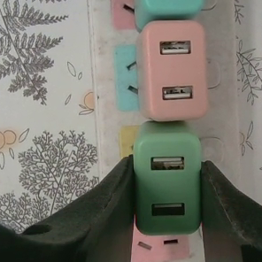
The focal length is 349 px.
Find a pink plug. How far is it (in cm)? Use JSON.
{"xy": [171, 71], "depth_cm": 13.8}
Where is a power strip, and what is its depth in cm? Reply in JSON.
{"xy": [222, 88], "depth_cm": 18.8}
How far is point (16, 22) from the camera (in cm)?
19.9
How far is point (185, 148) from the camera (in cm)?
13.4
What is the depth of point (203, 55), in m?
0.139
